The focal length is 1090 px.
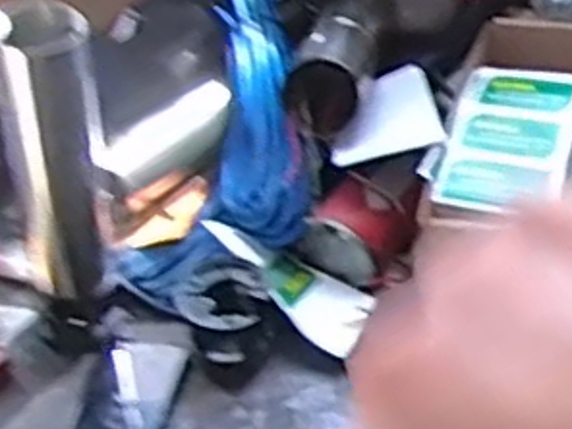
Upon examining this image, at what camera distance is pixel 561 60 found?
1007 mm

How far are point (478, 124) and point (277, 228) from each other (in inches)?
7.91

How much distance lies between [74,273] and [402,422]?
73.9 cm

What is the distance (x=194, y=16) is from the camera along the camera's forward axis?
1.15m

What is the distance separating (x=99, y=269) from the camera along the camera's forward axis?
3.057 feet

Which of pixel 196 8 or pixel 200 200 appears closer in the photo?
pixel 200 200

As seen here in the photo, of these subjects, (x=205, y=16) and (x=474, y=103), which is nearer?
(x=474, y=103)

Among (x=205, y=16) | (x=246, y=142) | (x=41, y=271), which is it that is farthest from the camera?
(x=205, y=16)

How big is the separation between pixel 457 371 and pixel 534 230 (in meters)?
0.03

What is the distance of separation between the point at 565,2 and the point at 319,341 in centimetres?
38.9

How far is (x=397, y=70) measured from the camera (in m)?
1.08

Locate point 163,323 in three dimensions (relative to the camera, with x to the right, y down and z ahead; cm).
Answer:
(-10.7, 9.6, 96.5)

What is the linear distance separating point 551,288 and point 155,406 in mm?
731

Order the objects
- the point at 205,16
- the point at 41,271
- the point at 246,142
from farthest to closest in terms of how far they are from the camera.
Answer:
the point at 205,16 → the point at 246,142 → the point at 41,271

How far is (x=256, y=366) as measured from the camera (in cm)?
93.3

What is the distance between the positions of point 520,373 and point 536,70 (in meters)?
0.84

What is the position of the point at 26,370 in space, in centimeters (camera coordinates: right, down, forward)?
(-21.8, 13.1, 93.8)

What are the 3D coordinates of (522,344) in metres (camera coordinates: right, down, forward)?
(0.044, 0.024, 0.199)

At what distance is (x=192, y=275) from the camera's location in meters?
0.92

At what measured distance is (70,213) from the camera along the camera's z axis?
2.919ft

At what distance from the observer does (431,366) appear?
0.20 meters

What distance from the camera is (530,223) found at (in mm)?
215
